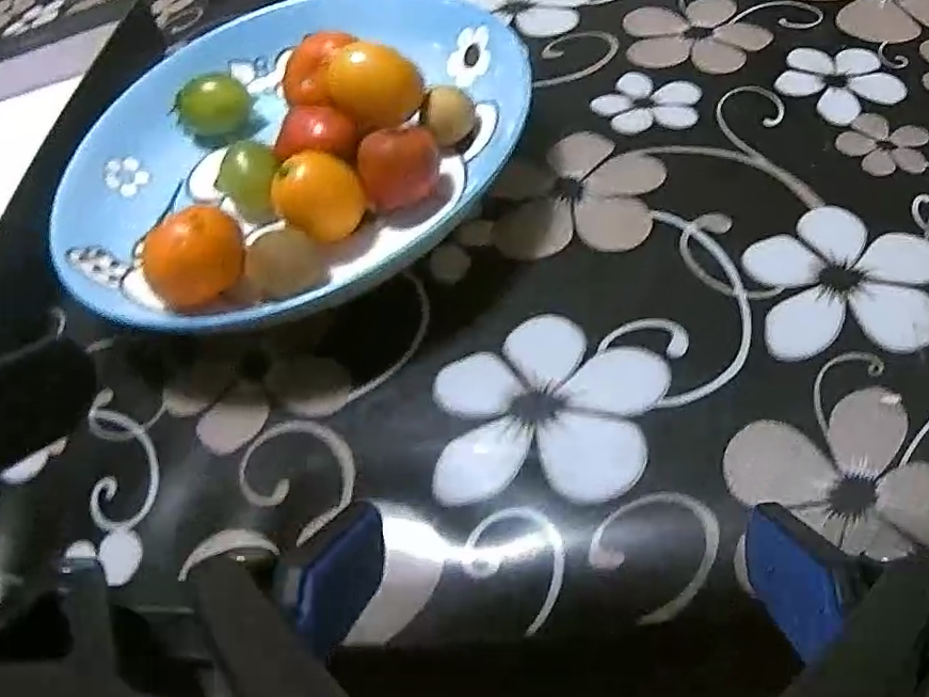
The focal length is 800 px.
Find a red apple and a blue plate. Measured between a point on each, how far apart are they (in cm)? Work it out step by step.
Red apple: at (395, 161), depth ≈ 27.3 cm
Blue plate: at (134, 171), depth ≈ 31.7 cm
Gap across the image ≈ 13.5 cm
Depth gap = 31.7 - 27.3 = 4.4 cm
Straight-line distance = √(gap across the image² + depth gap²) = √(13.5² + 4.4²) = 14.2 cm
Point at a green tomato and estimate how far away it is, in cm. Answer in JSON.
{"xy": [211, 104], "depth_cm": 31.8}
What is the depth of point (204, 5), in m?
0.44
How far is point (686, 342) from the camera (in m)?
0.25
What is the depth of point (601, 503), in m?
0.22
